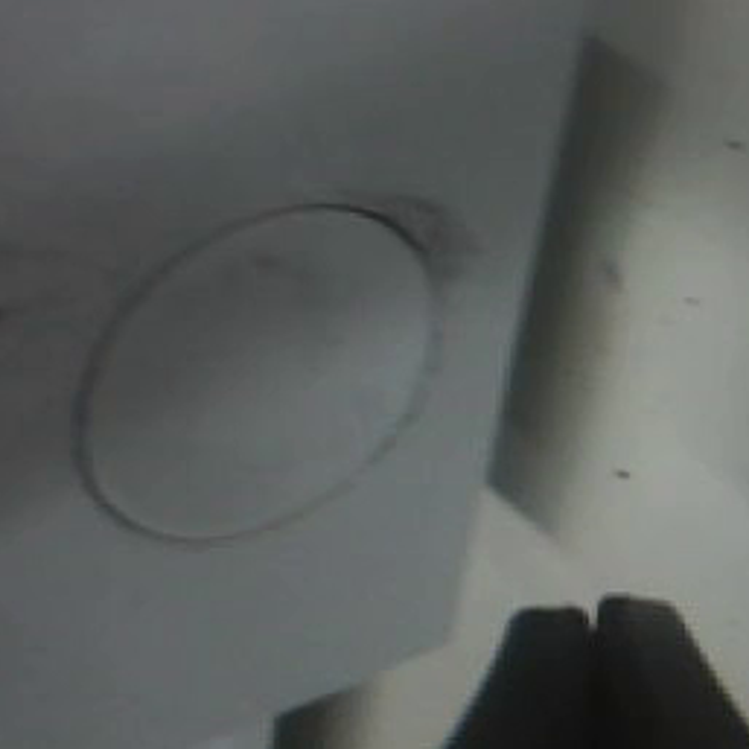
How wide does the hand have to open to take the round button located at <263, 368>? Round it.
approximately 4 cm

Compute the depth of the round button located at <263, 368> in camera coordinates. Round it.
approximately 13 cm

